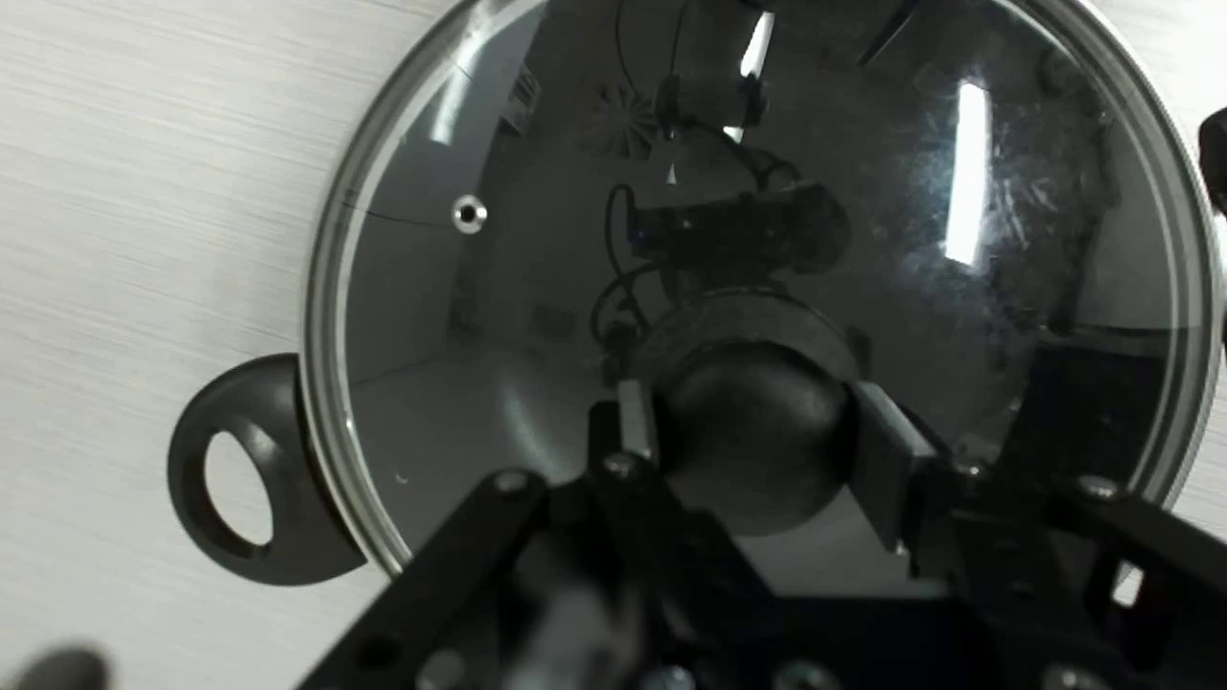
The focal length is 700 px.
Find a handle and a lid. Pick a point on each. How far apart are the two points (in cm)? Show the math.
Handle: at (244, 405), depth ≈ 24.0 cm
Lid: at (870, 183), depth ≈ 20.0 cm
Difference across the image ≈ 20.9 cm
Depth difference = 24.0 − 20.0 = 4.0 cm
Straight-line distance = √(difference across the image² + depth difference²) = √(20.9² + 4.0²) = 21.3 cm
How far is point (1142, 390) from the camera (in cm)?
20.7
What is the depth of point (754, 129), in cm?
19.9
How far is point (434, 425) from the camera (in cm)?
22.7
